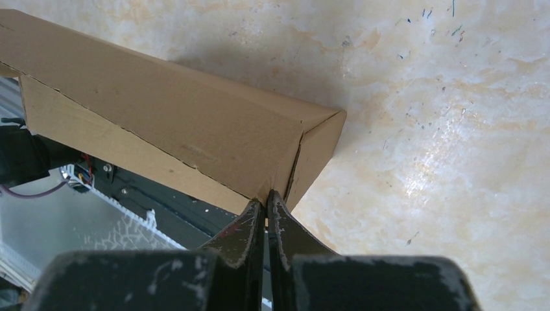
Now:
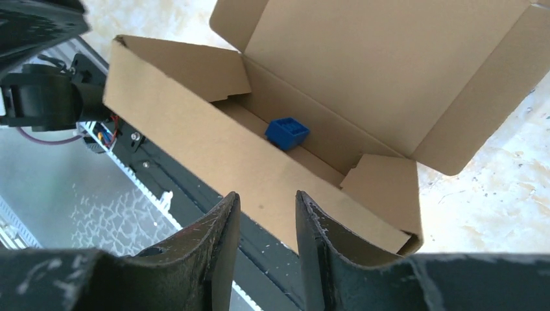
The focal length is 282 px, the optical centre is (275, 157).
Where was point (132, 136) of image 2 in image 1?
[104, 168]
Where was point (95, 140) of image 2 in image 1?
[78, 181]
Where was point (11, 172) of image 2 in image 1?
[23, 232]
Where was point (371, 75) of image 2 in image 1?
[284, 45]
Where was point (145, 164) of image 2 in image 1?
[124, 190]
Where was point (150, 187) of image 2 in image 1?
[134, 210]
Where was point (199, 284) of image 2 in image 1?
on the gripper
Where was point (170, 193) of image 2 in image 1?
[152, 211]
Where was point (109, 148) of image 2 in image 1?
[91, 185]
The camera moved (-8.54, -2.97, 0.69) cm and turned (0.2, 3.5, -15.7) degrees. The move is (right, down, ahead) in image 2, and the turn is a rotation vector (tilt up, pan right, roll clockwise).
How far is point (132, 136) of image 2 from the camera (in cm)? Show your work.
Match in image 1: (104, 168)
Lens distortion: small
Corrected for the turn = (104, 168) rotated by (-0.2, -3.5, 15.7) degrees = (83, 118)
Disparity in x = 83 - 132 = -49 px
Pixels from centre = 83 - 275 = -192 px
Depth = (focal length * move right - pixels from centre * move ahead) / disparity = (282 * (-8.54) - (-192) * 0.69) / (-49) = (-2408.28 - (-132.48)) / (-49) = -2275.8 / (-49) = 46.4 cm
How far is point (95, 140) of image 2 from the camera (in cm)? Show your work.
Match in image 1: (78, 181)
Lens distortion: small
Corrected for the turn = (78, 181) rotated by (-0.2, -3.5, 15.7) degrees = (52, 124)
Disparity in x = 52 - 95 = -43 px
Pixels from centre = 52 - 275 = -223 px
Depth = (focal length * move right - pixels from centre * move ahead) / disparity = (282 * (-8.54) - (-223) * 0.69) / (-43) = (-2408.28 - (-153.87)) / (-43) = -2254.41 / (-43) = 52.4 cm
